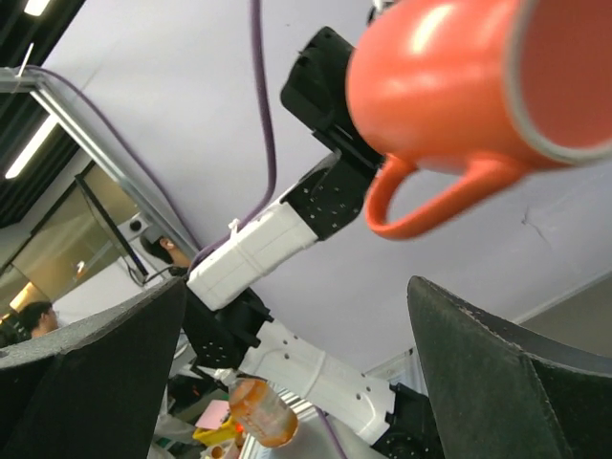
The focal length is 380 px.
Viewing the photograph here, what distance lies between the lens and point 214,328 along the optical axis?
0.438 m

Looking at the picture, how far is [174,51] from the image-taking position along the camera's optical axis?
0.671 meters

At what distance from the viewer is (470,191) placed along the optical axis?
0.125 m

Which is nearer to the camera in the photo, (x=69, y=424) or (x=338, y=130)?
(x=69, y=424)

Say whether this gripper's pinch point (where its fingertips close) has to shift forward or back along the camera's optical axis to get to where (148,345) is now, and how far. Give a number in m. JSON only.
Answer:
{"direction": "back", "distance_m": 0.037}

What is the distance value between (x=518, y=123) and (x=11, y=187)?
4.433 m

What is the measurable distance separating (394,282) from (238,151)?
401 mm

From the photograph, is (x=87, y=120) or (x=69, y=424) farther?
(x=87, y=120)

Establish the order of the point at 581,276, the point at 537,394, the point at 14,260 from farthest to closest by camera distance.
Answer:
the point at 14,260, the point at 581,276, the point at 537,394

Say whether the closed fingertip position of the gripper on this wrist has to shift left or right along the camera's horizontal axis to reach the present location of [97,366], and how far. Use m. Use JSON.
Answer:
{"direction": "left", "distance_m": 0.044}

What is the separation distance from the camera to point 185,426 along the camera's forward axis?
285.4cm

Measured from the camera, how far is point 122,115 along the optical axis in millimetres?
734

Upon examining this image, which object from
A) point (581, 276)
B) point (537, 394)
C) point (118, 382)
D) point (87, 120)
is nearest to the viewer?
point (537, 394)

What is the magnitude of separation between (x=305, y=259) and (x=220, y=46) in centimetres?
42.8

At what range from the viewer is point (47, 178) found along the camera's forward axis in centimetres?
382.5

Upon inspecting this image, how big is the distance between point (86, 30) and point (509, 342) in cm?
85.5

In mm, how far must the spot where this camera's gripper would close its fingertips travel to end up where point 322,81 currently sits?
197

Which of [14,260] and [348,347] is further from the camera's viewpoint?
[14,260]

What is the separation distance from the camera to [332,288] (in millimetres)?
785

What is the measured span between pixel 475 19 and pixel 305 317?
0.761 m

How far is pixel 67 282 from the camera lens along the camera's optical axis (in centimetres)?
405.2

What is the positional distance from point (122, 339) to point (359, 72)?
0.137 meters

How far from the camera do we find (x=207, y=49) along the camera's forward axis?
0.659 meters

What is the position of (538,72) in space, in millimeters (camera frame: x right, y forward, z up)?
(61, 98, 42)

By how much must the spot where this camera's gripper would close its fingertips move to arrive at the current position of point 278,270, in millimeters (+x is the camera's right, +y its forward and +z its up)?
(-54, 644, -59)

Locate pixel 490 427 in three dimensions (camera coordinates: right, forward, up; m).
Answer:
(0.042, 0.084, -0.044)

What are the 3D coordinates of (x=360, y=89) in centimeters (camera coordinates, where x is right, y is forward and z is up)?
(2.3, 16.2, 6.2)
